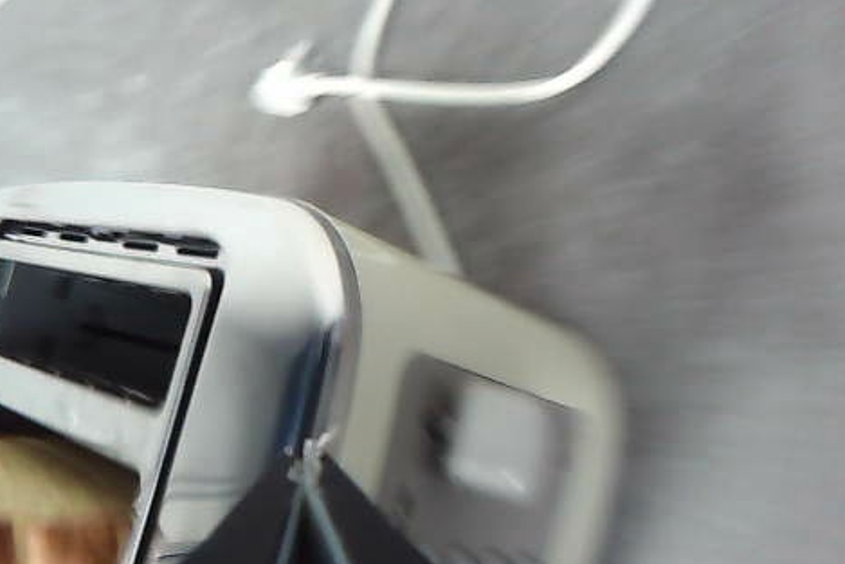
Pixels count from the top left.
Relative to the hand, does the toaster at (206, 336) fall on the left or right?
left
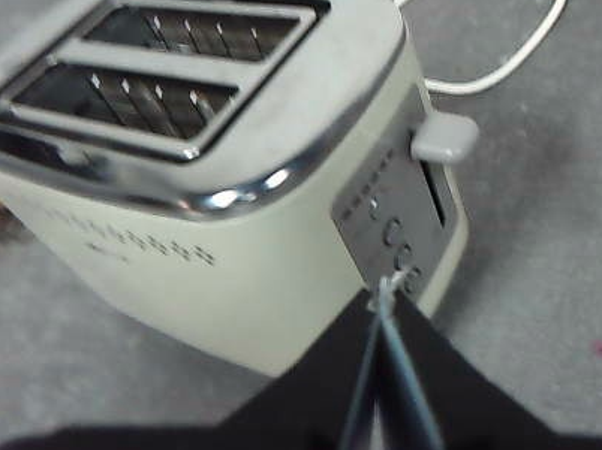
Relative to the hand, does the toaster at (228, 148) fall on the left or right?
left
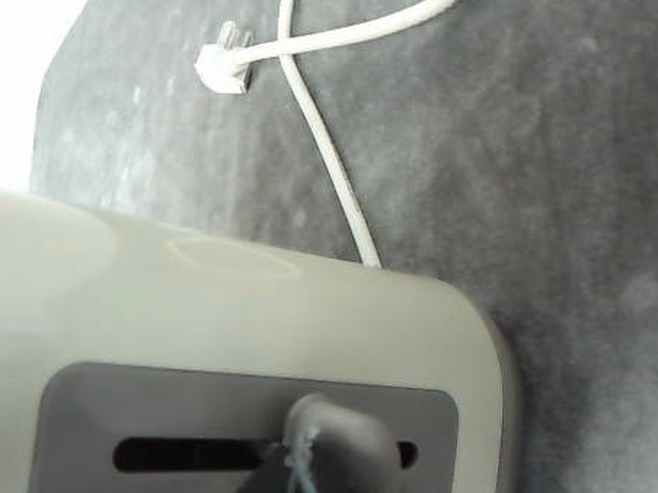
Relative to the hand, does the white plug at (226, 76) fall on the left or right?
left
